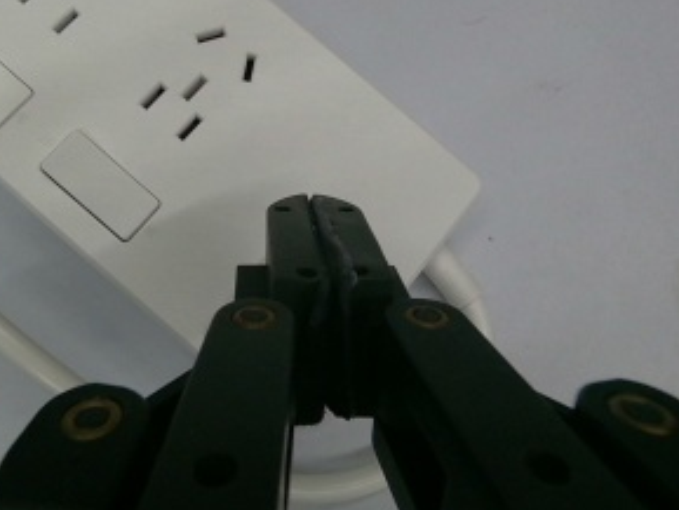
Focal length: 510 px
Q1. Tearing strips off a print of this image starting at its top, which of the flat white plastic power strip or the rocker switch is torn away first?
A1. the flat white plastic power strip

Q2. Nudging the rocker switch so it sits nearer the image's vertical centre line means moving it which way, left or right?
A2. right

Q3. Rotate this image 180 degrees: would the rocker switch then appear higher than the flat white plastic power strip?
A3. yes

